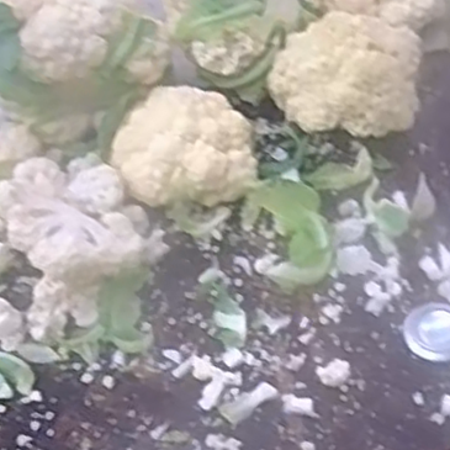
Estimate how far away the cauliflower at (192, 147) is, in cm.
85.1
